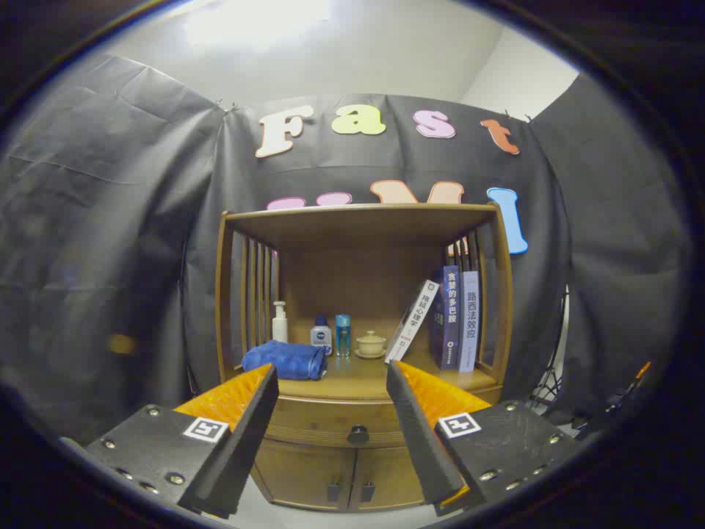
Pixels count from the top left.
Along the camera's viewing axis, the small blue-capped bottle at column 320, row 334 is sixty-six centimetres out.
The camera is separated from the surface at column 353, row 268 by seventy-five centimetres.
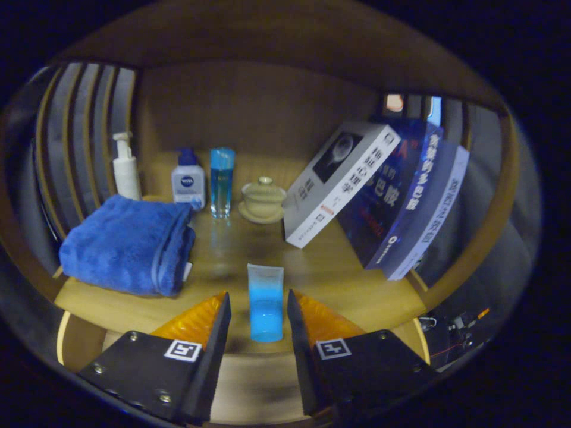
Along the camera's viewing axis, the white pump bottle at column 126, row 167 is twenty-four centimetres out.
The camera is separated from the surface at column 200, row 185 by thirty-three centimetres.
